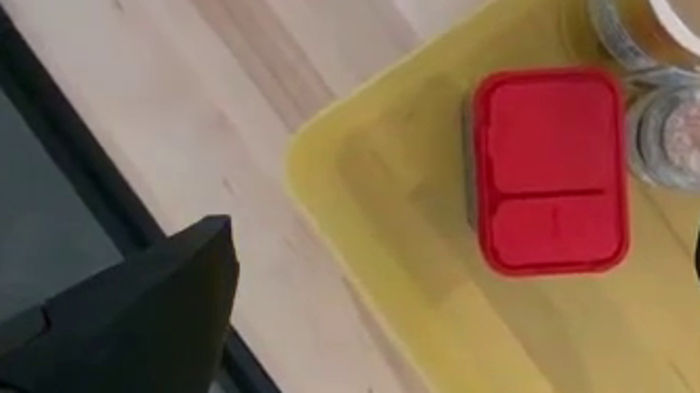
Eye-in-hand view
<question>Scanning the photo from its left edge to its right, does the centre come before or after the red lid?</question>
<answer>Before</answer>
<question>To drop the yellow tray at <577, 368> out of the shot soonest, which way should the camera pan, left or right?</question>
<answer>Left</answer>
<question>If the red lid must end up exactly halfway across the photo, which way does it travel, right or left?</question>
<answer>Left</answer>
